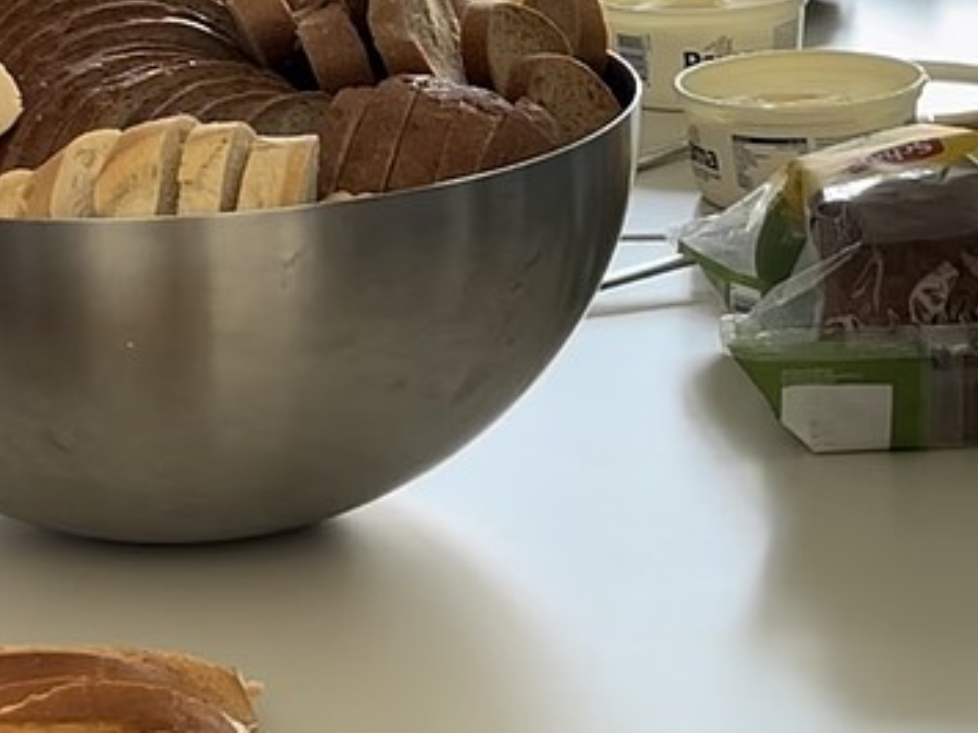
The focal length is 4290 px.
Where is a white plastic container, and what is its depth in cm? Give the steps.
Location: (786, 111)
Opposite edges: (690, 139), (924, 70)
Span in pixels = √((924 − 690)² + (139 − 70)²) = 244 px
Real span ≈ 13.6 cm
Distance = focal length × real span ÷ span in pixels = 4290 × 13.6 ÷ 244 = 239.1 cm
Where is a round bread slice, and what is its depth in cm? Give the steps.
Location: (566, 92)
Opposite edges: (513, 67), (612, 119)
Span in pixels = √((612 − 513)² + (119 − 67)²) = 112 px
Real span ≈ 5.3 cm
Distance = focal length × real span ÷ span in pixels = 4290 × 5.3 ÷ 112 = 203.0 cm
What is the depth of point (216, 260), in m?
1.88
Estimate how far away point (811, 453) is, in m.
2.08
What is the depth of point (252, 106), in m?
1.99
